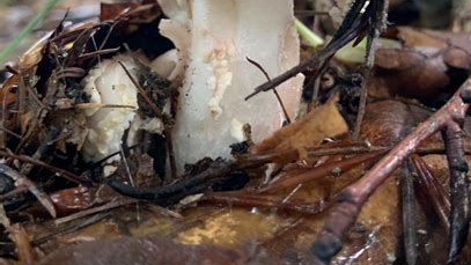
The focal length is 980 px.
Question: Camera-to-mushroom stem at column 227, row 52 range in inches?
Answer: 7.8

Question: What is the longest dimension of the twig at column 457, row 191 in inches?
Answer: 1.1

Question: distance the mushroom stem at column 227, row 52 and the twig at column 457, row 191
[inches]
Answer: 2.1

